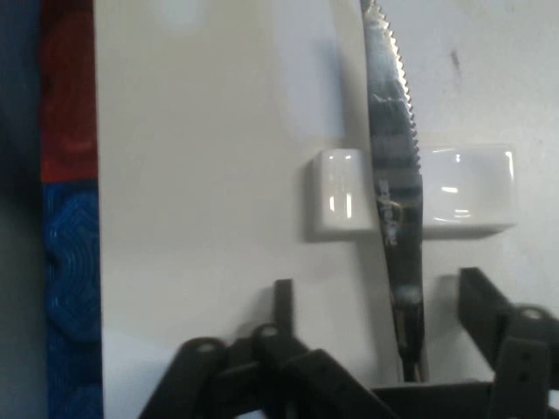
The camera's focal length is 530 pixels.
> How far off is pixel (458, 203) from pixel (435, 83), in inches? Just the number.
2.2
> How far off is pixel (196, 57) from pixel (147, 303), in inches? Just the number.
4.1
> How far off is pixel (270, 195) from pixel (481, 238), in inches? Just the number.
3.4
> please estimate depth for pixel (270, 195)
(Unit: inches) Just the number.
8.5
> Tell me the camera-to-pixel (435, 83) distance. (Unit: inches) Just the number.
8.6
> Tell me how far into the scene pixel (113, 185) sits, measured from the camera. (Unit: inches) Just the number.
8.5
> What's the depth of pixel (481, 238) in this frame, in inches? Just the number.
8.3
